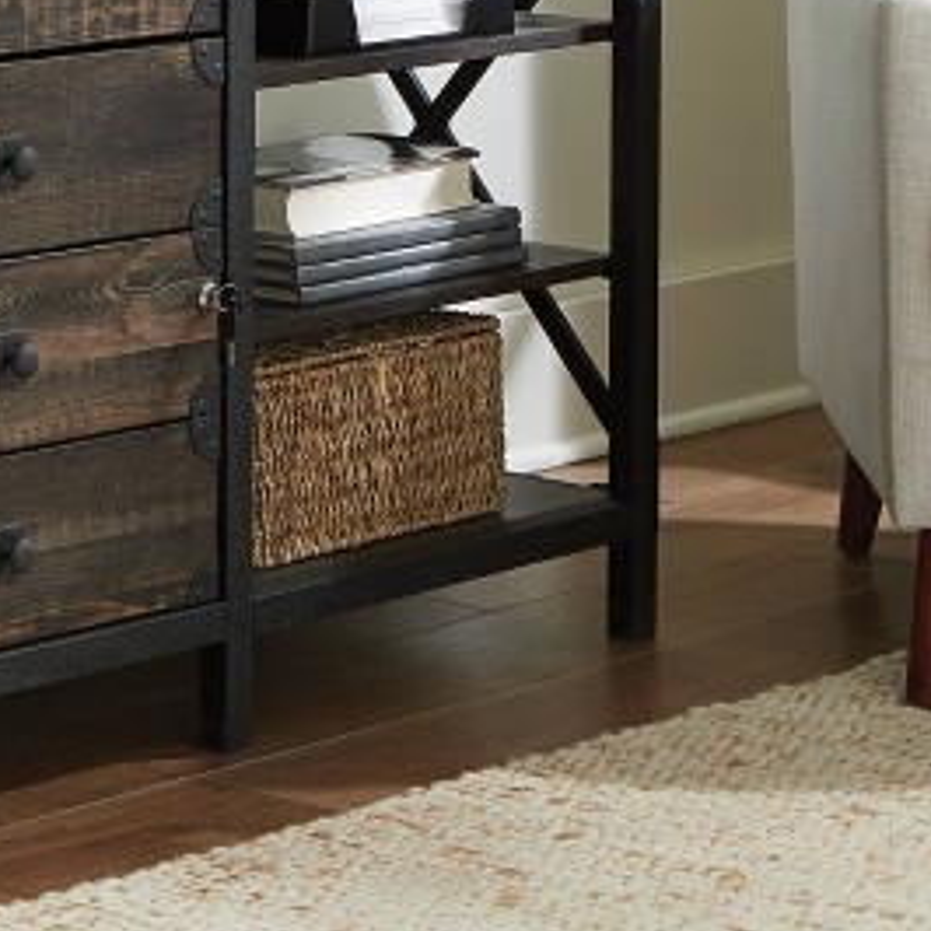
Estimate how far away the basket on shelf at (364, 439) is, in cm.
512.3
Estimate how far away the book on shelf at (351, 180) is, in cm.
516.0
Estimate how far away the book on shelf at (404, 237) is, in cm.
513.5
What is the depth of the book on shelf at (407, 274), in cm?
511.4
